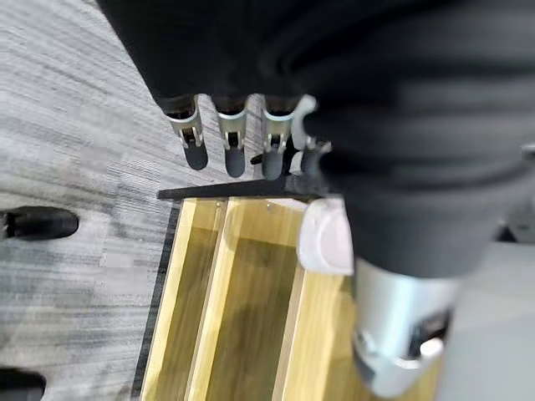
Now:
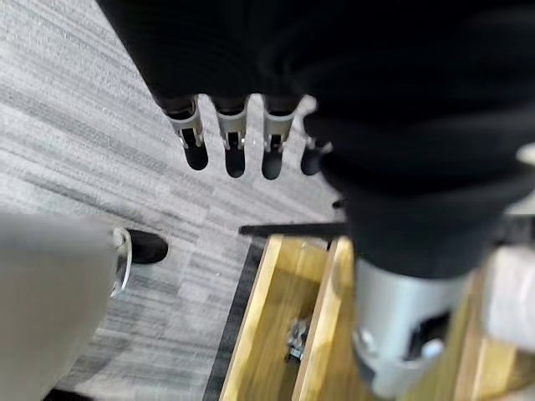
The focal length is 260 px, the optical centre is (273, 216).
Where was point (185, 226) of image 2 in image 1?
[96, 198]
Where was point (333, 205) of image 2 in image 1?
[253, 162]
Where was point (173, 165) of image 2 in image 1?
[68, 134]
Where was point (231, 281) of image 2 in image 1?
[156, 245]
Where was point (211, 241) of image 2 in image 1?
[128, 210]
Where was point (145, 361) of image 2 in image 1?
[78, 327]
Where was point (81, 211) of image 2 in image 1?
out of view
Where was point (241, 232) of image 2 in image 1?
[160, 197]
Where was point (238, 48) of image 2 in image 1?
on the gripper
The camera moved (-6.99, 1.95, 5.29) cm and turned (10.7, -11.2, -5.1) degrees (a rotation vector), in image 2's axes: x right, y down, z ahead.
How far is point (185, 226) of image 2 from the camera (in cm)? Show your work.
In image 1: (96, 198)
Lens distortion: small
Corrected for the turn = (96, 198) rotated by (-10.7, 11.2, 5.1) degrees = (162, 234)
Disparity in x = 162 - 185 = -23 px
Pixels from centre = 162 - 273 = -111 px
Depth = (focal length × move right - pixels from centre × move ahead) / disparity = (260 × (-6.99) - (-111) × 5.29) / (-23) = (-1817.4 - (-587.19)) / (-23) = -1230.21 / (-23) = 53.5 cm
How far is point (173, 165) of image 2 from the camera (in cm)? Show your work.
In image 1: (68, 134)
Lens distortion: small
Corrected for the turn = (68, 134) rotated by (-10.7, 11.2, 5.1) degrees = (151, 178)
Disparity in x = 151 - 173 = -22 px
Pixels from centre = 151 - 273 = -122 px
Depth = (focal length × move right - pixels from centre × move ahead) / disparity = (260 × (-6.99) - (-122) × 5.29) / (-22) = (-1817.4 - (-645.38)) / (-22) = -1172.02 / (-22) = 53.3 cm
